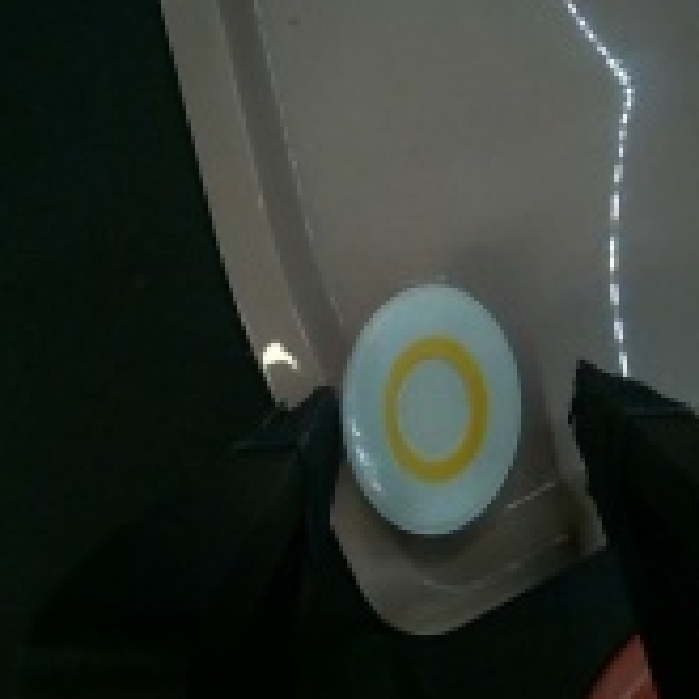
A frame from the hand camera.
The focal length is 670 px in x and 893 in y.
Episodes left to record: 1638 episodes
How far is the spot at x=688, y=91 away from the point at x=184, y=455 in m? Digits only.
Answer:
0.161
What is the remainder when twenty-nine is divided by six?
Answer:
The remainder is five.
What distance is the point at x=10, y=662 from the camera at in m? Digits only.
Answer:
0.195
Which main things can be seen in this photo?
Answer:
A tray, a round dish and dark gripper fingers
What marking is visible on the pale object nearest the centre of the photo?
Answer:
A yellow ring
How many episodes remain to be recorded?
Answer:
1638 episodes
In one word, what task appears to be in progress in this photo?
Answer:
Grasping
